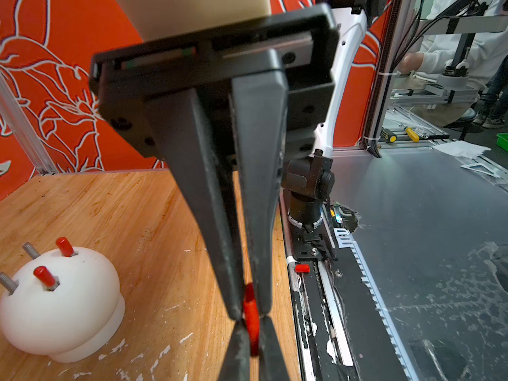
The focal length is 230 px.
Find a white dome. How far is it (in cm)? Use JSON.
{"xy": [63, 319], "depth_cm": 25.2}
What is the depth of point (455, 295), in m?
0.338
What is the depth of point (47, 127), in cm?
70.2
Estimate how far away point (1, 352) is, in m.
0.309
